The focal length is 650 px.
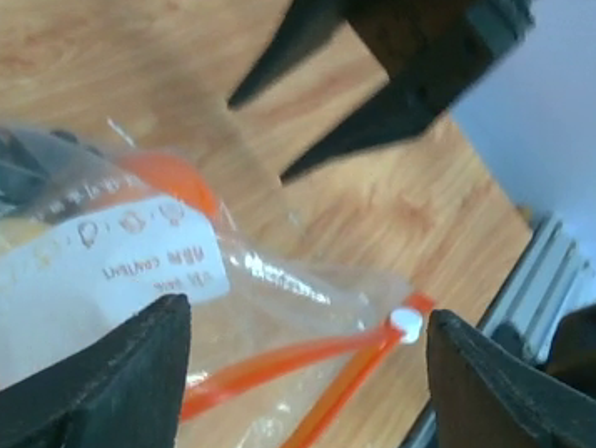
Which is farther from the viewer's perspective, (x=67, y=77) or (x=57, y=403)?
(x=67, y=77)

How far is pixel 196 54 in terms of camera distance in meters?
0.51

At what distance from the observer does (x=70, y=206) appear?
0.25m

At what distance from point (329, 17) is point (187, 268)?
132 millimetres

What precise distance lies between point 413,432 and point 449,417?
1.317ft

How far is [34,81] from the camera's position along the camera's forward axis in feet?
1.35

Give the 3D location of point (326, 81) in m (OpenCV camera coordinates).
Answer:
(0.026, -0.131, 0.602)

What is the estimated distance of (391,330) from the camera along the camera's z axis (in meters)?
0.31

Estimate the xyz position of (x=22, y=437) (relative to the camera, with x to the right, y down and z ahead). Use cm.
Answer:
(-3.0, 2.3, 7.0)

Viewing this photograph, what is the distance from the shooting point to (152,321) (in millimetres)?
126

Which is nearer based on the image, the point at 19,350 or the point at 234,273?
the point at 19,350

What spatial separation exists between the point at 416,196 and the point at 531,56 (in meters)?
0.23

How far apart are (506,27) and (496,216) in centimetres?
47.7

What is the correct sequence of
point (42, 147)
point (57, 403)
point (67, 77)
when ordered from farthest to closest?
point (67, 77), point (42, 147), point (57, 403)

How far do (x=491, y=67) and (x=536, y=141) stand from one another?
544mm

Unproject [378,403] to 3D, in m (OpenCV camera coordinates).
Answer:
(0.060, 0.134, 0.485)

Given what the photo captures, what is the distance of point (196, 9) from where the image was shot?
530mm

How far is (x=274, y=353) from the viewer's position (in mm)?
242

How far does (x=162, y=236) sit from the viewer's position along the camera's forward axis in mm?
255

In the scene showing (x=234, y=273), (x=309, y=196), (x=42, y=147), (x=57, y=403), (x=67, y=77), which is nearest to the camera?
(x=57, y=403)

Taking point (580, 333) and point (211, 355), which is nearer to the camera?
point (211, 355)

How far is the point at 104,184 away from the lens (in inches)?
10.43

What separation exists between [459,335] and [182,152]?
366mm
